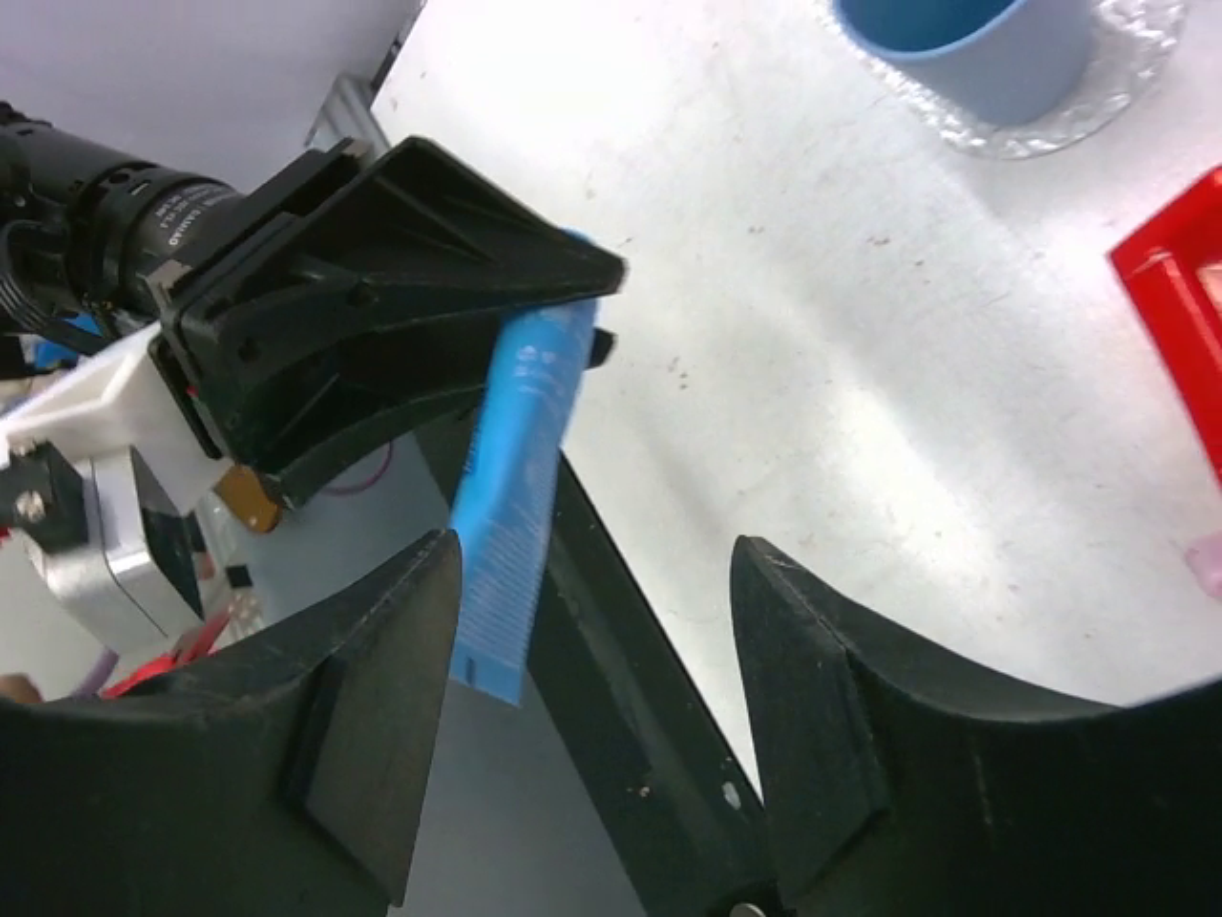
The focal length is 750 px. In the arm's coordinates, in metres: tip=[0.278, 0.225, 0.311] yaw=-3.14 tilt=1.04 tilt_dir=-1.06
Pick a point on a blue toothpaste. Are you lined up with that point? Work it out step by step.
Blue toothpaste: at (506, 491)
Spot straight below the gripper: (972, 487)
Gap right in the image ≈ -0.053 m
Gap up in the image ≈ 0.008 m
Image right, in the arm's axes = (cos(yaw), sin(yaw)) = (cos(-3.14), sin(-3.14)) = (-1.000, -0.002)
Image up, in the arm's axes = (-sin(yaw), cos(yaw)) = (0.002, -1.000)
Move = gap right · image right + gap up · image up = -0.053 · (-1.000, -0.002) + 0.008 · (0.002, -1.000) = (0.053, -0.008) m
Goal = tip + move = (0.278, 0.225) + (0.053, -0.008) = (0.331, 0.217) m
Length of the move = √(0.053² + (-0.008)²) = 0.054 m
Lined up (within 0.02 m)? 0.054 ≥ 0.02, so no
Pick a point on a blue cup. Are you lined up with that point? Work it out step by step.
Blue cup: at (1003, 58)
Spot straight below the gripper: (972, 487)
Gap right in the image ≈ 0.034 m
Gap up in the image ≈ 0.169 m
Image right, in the arm's axes = (cos(yaw), sin(yaw)) = (cos(-3.14), sin(-3.14)) = (-1.000, -0.002)
Image up, in the arm's axes = (-sin(yaw), cos(yaw)) = (0.002, -1.000)
Move = gap right · image right + gap up · image up = 0.034 · (-1.000, -0.002) + 0.169 · (0.002, -1.000) = (-0.034, -0.169) m
Goal = tip + move = (0.278, 0.225) + (-0.034, -0.169) = (0.244, 0.056) m
Length of the move = √((-0.034)² + (-0.169)²) = 0.172 m
Lined up (within 0.02 m)? 0.172 ≥ 0.02, so no
